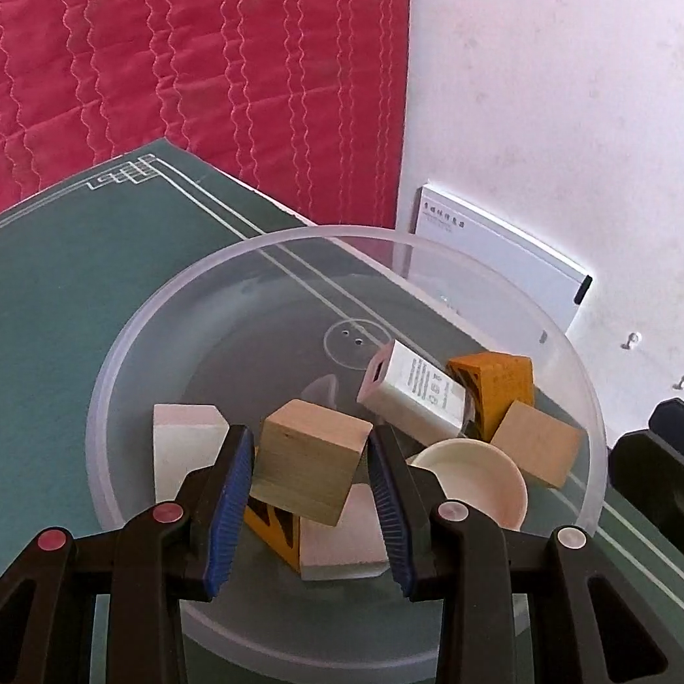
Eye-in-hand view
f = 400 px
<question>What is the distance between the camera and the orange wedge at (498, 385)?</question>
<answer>16.9cm.</answer>
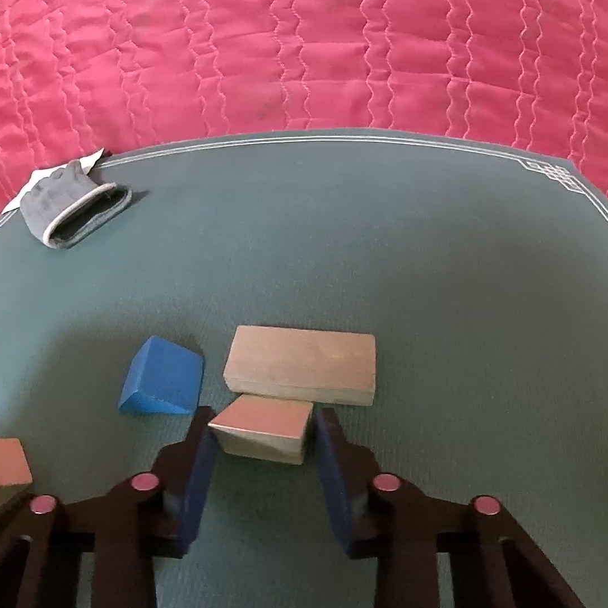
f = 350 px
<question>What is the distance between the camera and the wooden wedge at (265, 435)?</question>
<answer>10.9cm.</answer>
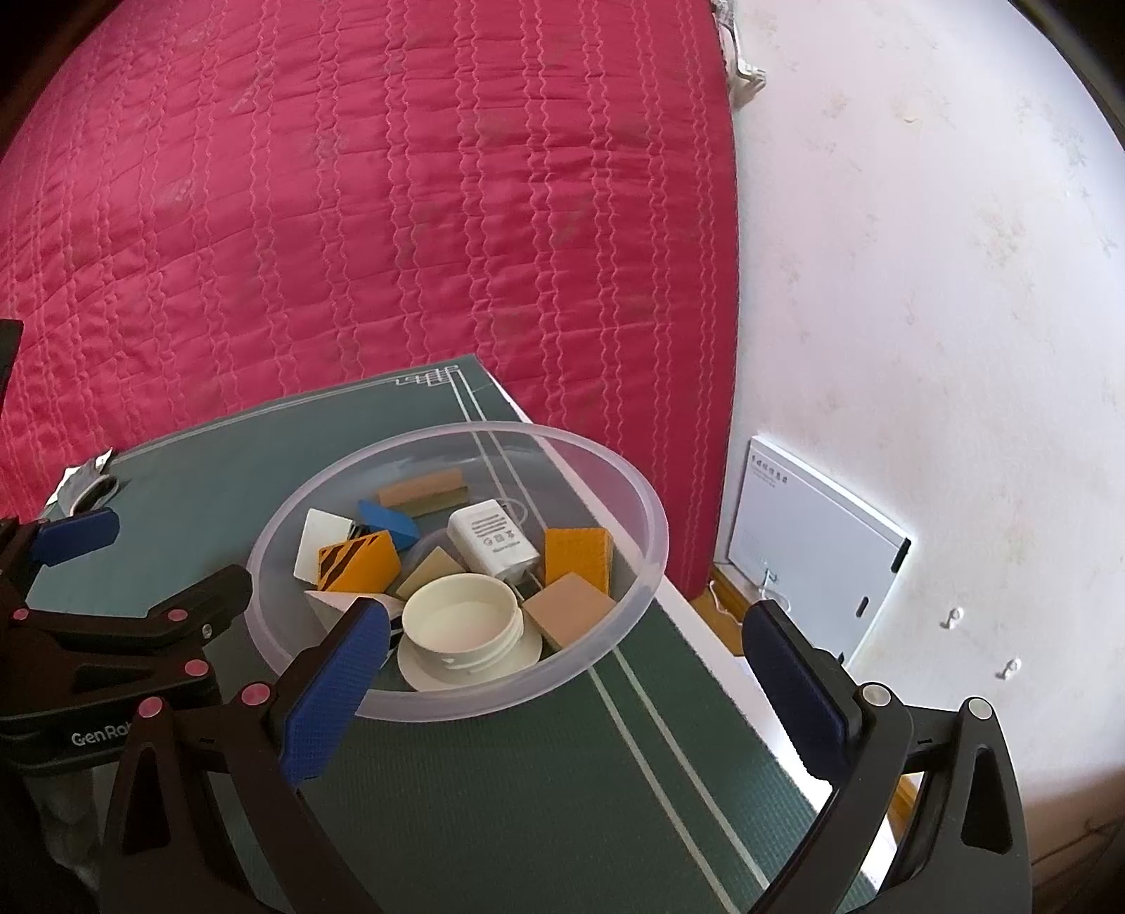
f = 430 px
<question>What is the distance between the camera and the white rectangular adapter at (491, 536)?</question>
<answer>21.2cm.</answer>
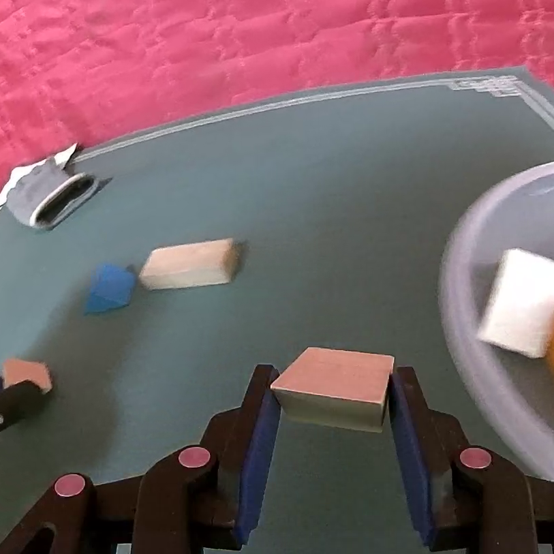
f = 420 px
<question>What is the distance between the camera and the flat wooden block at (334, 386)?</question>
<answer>11.1cm.</answer>
